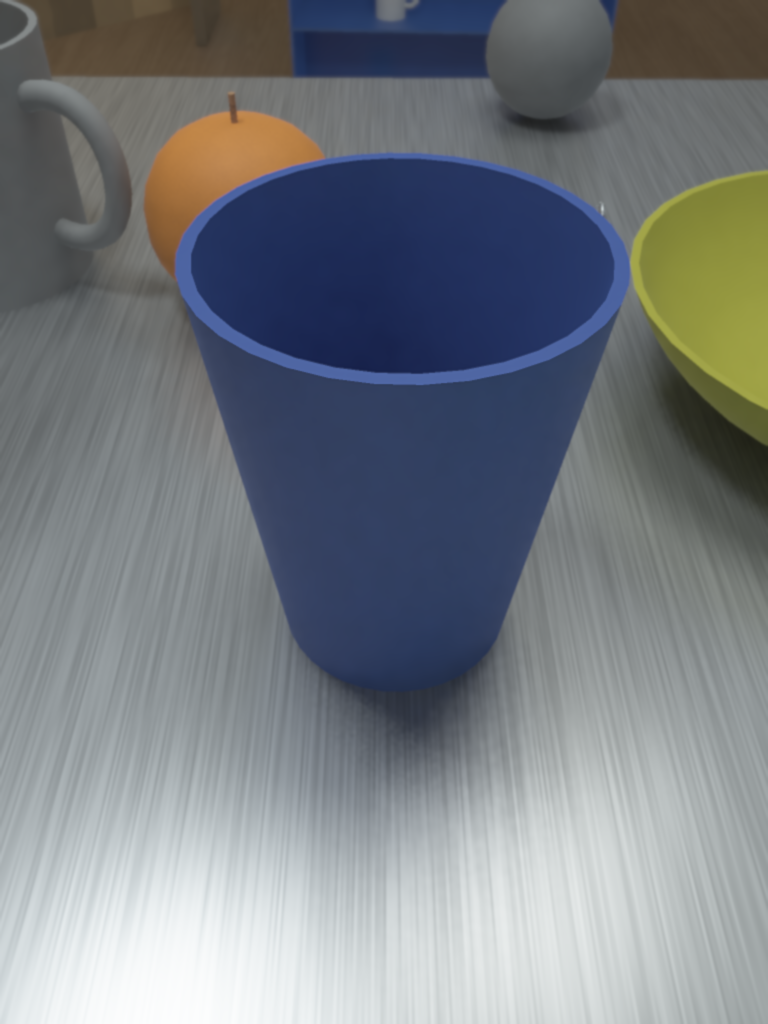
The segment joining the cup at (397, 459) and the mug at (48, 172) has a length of 256 mm.
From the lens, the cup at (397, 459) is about 162 mm away.
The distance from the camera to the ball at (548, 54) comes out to 453 mm.
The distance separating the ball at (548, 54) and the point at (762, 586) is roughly 319 mm.
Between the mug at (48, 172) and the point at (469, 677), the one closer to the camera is the point at (469, 677).
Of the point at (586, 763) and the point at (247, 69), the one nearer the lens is the point at (586, 763).
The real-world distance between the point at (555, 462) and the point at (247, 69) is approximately 2726 mm.
